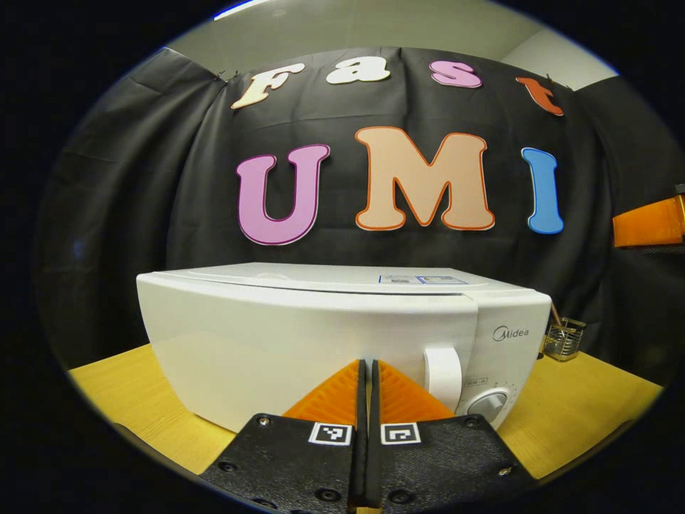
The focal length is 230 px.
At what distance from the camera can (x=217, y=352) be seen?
155 millimetres

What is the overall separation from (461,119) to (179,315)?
715 millimetres

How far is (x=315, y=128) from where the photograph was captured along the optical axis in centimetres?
52.6

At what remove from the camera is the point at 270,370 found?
0.15 meters

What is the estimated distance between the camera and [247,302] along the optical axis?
0.480 ft

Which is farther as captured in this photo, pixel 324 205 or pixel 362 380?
pixel 324 205

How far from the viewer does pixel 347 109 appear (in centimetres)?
50.9

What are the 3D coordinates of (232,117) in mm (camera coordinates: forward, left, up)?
(634, 432, 589)

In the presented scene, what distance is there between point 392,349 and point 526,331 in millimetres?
102

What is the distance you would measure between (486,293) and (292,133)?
636 millimetres

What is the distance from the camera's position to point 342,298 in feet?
0.46

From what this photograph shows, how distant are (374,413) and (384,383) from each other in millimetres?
30

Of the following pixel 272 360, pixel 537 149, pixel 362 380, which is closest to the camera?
pixel 362 380

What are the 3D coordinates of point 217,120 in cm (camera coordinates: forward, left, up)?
(65.2, 52.2, 61.2)

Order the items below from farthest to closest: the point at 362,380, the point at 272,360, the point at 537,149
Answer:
1. the point at 537,149
2. the point at 272,360
3. the point at 362,380

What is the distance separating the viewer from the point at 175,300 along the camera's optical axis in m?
0.16

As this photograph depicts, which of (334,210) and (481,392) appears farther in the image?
(334,210)

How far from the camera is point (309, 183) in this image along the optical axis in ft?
1.70

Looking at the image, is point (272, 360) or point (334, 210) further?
point (334, 210)

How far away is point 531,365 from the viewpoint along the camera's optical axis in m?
0.12

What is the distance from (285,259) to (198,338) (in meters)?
0.40

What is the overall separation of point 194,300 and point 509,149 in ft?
2.35

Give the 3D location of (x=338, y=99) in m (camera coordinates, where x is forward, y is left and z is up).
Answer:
(0.524, 0.029, 0.525)
